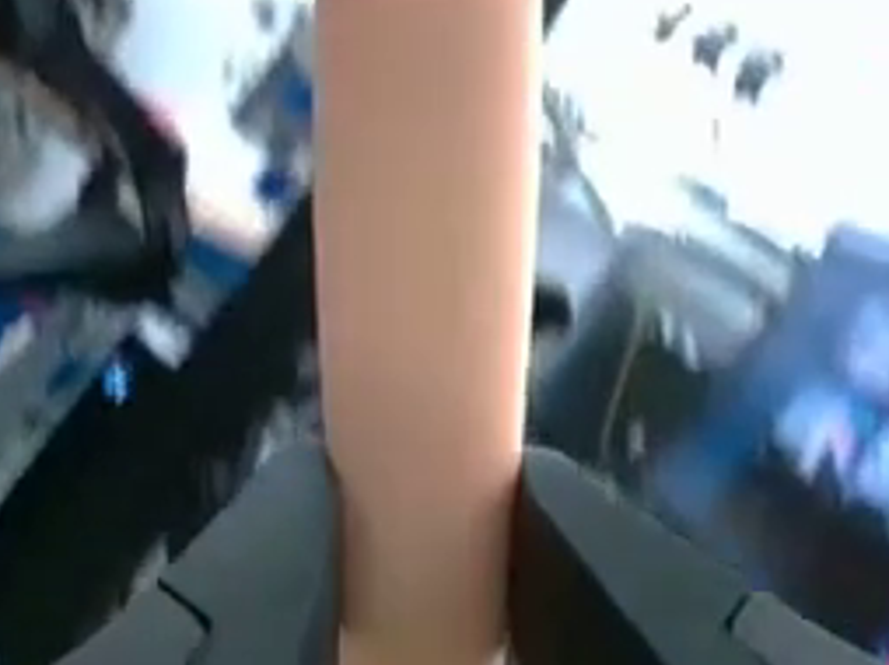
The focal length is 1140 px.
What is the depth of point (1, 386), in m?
2.016
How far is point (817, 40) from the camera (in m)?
3.303
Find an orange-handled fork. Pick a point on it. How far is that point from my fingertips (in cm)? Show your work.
Where the fingertips would meet: pixel (417, 497), depth ≈ 10.9 cm
Orange-handled fork: pixel (428, 299), depth ≈ 9.2 cm
Forward = object depth − fingertip depth = 9.2 − 10.9 = -1.7 cm
Right of the fingertips ≈ -0.1 cm
Down from the fingertips ≈ -1.9 cm
Distance = √(forward² + right² + down²) = √((-1.7)² + (-0.1)² + (-1.9)²) = 2.6 cm
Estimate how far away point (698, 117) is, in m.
3.598
